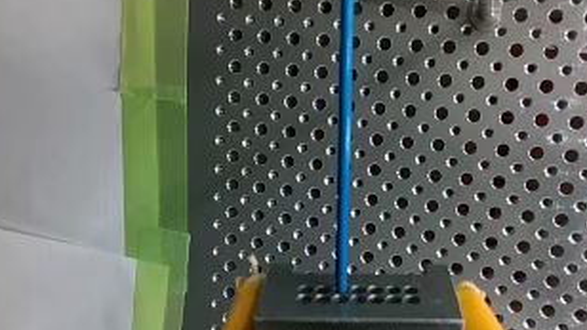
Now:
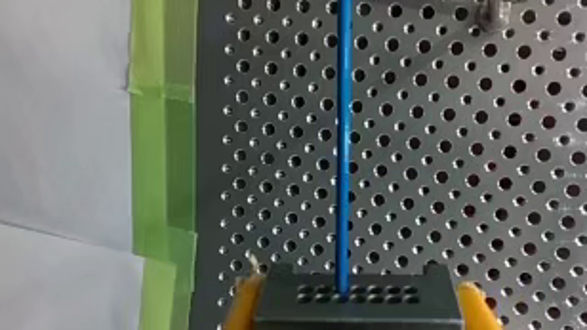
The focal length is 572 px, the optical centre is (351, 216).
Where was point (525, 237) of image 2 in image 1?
[518, 235]
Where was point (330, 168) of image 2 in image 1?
[323, 168]
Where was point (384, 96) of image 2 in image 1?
[376, 95]
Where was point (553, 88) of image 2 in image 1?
[545, 86]
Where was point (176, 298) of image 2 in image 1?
[169, 300]
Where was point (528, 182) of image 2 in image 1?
[522, 180]
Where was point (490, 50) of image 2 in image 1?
[482, 48]
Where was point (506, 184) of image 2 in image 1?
[499, 182]
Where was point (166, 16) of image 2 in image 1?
[157, 16]
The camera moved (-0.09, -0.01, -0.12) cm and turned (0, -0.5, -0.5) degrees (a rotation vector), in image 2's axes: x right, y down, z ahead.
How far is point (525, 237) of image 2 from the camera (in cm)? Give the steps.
In image 1: (518, 235)
Lens distortion: small
Corrected for the turn = (518, 235) rotated by (0, 0.5, 0.5) degrees = (523, 237)
Disparity in x = 523 - 525 = -2 px, too small to triangulate
Estimated depth ≈ 36.8 cm
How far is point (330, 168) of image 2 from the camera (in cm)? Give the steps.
In image 1: (323, 168)
Lens distortion: small
Corrected for the turn = (323, 168) rotated by (0, 0.5, 0.5) degrees = (328, 168)
Disparity in x = 328 - 330 = -2 px, too small to triangulate
Estimated depth ≈ 38.7 cm
